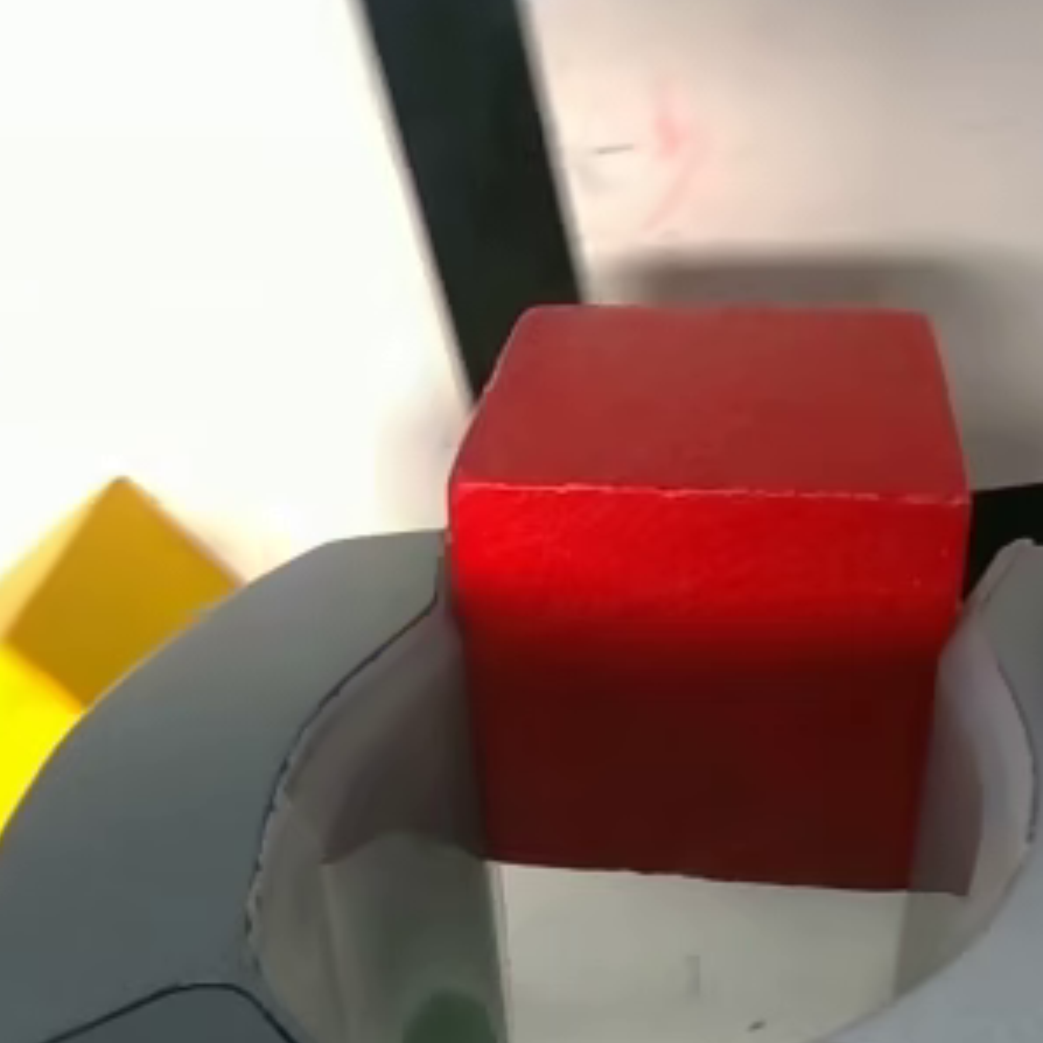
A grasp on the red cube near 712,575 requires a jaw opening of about 39 millimeters.
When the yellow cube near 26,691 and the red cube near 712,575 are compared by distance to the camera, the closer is the red cube.
